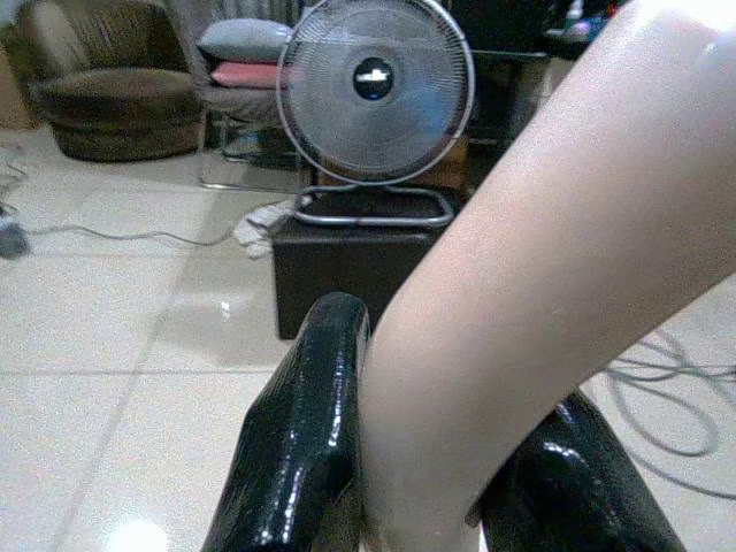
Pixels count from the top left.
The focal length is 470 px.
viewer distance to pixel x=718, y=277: 64 millimetres
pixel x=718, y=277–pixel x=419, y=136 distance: 982 millimetres
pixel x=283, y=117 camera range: 1003 millimetres
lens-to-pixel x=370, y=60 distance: 953 millimetres
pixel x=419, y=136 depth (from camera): 998 millimetres
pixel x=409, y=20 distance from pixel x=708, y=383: 1079 millimetres
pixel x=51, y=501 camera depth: 806 millimetres
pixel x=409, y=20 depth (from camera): 953 millimetres
